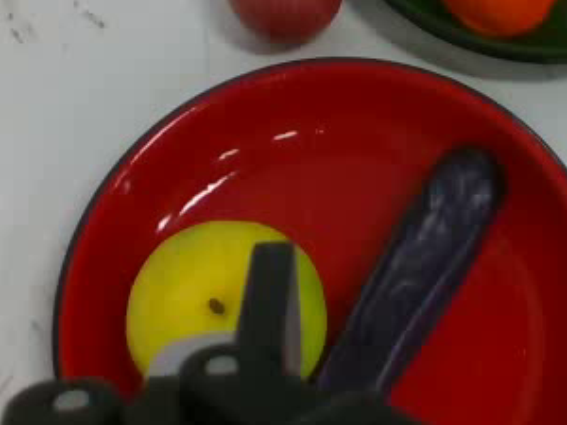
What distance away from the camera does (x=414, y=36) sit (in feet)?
1.905

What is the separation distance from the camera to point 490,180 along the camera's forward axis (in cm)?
50.5

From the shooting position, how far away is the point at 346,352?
1.596ft

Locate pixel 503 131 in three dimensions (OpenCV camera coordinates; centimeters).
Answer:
(10.0, -3.7, 51.3)

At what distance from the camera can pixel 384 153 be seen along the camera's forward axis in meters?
0.551

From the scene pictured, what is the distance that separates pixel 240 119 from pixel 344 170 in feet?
0.183

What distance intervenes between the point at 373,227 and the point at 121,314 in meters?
0.122

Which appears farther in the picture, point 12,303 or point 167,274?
point 12,303

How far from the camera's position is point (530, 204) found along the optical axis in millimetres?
515

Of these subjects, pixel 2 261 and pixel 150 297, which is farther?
pixel 2 261

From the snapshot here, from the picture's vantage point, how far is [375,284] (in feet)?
1.622

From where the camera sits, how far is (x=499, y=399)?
19.77 inches

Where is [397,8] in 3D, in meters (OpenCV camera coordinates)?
(0.056, -0.100, 0.554)

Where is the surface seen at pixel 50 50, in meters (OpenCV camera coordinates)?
(-0.120, -0.084, 0.598)

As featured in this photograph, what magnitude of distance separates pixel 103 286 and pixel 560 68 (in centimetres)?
24.6

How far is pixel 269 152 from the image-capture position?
554mm

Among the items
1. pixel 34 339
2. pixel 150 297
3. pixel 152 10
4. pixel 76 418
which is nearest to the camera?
pixel 76 418

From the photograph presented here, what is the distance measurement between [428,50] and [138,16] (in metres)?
0.153

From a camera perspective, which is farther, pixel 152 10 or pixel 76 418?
pixel 152 10

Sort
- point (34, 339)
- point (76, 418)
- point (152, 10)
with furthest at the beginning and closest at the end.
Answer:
point (152, 10), point (34, 339), point (76, 418)

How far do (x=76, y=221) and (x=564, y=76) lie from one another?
0.820ft

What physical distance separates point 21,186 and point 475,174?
0.222m

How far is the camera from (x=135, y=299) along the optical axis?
472 mm
